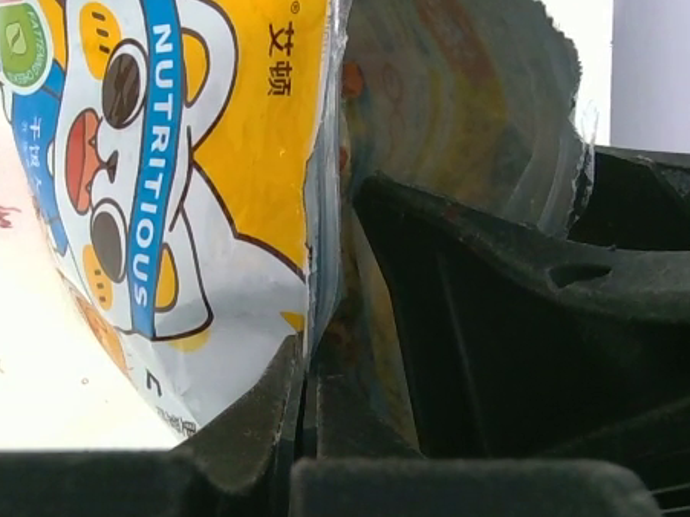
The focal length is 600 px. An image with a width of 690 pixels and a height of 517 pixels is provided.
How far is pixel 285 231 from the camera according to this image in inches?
5.41

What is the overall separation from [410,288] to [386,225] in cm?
1.6

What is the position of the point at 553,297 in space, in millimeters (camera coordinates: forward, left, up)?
(100, -35, -7)

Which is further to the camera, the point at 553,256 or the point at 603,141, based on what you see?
the point at 603,141

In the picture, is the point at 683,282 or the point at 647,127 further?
the point at 647,127

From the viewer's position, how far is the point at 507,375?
0.115 meters

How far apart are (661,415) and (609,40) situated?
61.6 cm

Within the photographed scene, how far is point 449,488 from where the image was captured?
0.032 m

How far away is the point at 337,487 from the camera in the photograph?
0.032 meters

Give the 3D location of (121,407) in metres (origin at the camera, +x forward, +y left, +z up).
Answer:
(0.406, 0.154, -0.103)

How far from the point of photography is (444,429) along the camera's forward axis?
13.7 cm

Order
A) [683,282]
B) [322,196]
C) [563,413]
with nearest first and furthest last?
[683,282]
[563,413]
[322,196]

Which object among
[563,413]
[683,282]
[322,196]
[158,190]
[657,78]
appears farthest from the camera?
[657,78]

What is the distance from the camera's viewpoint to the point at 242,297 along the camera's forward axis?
14.7 cm

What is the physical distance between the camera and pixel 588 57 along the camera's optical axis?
59.0 centimetres

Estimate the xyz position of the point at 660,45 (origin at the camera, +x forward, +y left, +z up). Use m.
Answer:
(0.600, -0.313, 0.212)

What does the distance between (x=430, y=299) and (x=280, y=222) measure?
0.125 ft

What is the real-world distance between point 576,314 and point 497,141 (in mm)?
81

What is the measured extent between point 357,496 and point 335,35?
10.7 centimetres

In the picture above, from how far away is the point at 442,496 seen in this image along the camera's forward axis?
32 millimetres

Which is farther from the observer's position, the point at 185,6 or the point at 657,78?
the point at 657,78

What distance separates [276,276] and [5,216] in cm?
27.8

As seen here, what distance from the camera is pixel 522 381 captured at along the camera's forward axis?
0.111 meters
